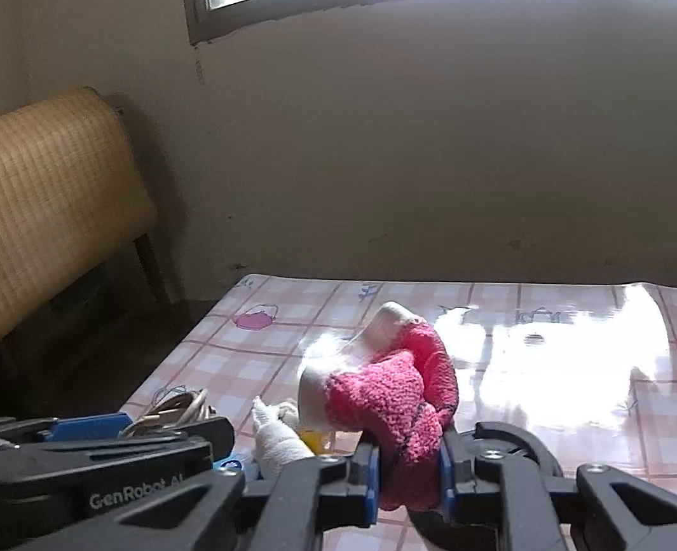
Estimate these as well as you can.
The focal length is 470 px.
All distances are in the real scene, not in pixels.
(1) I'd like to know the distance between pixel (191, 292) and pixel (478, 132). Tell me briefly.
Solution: About 103.4 centimetres, straight-line.
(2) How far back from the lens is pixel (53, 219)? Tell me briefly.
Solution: 95.4 centimetres from the camera.
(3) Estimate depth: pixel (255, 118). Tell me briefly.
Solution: 121.9 centimetres or so.
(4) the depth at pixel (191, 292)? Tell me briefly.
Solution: Around 154.3 centimetres.
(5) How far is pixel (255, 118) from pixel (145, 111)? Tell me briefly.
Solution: Around 37.6 centimetres, point to point.
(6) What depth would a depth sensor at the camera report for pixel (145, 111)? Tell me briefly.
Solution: 128.7 centimetres or so.
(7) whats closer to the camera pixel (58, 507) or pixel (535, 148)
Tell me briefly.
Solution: Pixel (58, 507), it seems.
